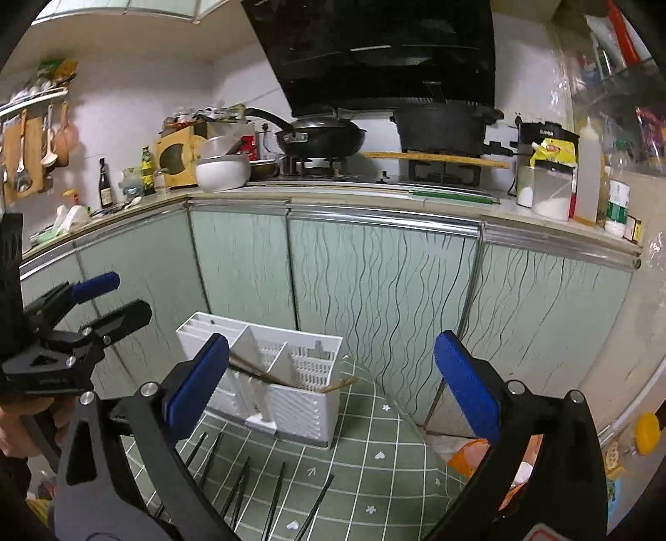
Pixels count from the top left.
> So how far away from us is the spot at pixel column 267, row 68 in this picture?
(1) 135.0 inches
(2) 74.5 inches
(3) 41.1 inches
(3) 41.1 inches
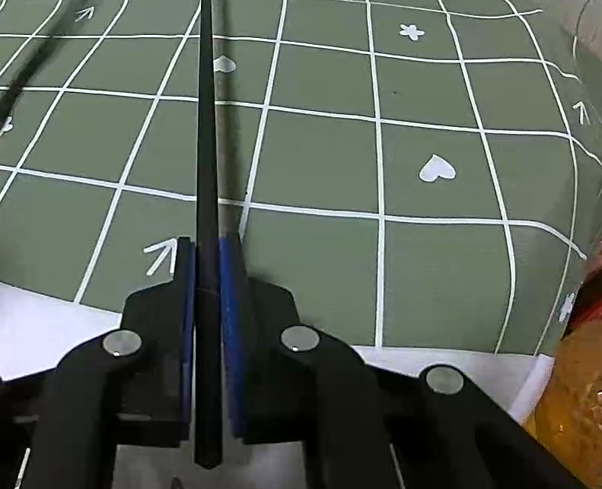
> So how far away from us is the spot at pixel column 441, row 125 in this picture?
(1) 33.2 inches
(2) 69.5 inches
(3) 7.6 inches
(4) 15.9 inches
(3) 7.6 inches
